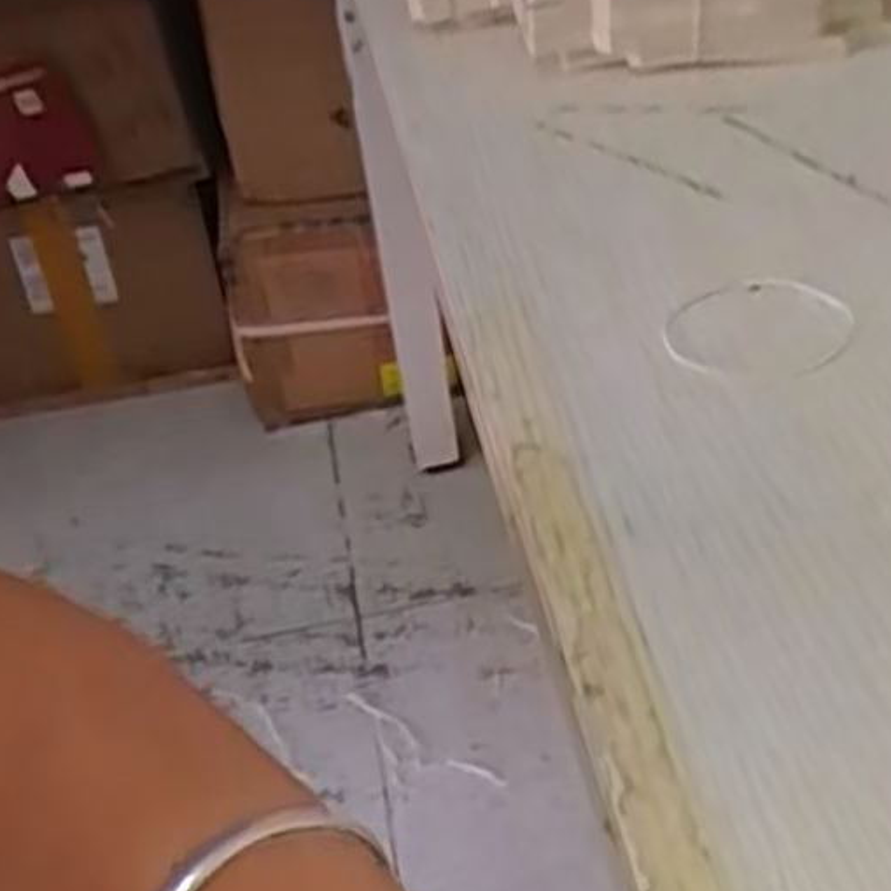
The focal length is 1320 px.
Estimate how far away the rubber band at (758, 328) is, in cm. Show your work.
Edges: (661, 333), (856, 324)
Physical span: about 6.2 cm
Span in the image = sqrt((856 - 661)^2 + (333 - 324)^2) = 195 px
Distance = focal length * physical span / span in the image = 1320 * 6.2 / 195 = 42.0 cm
